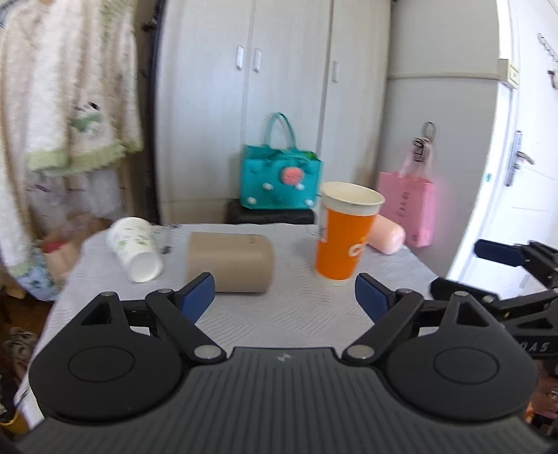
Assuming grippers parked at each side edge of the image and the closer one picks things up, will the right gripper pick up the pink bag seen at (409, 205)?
yes
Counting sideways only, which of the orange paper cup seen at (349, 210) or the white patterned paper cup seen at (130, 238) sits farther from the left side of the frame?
the orange paper cup
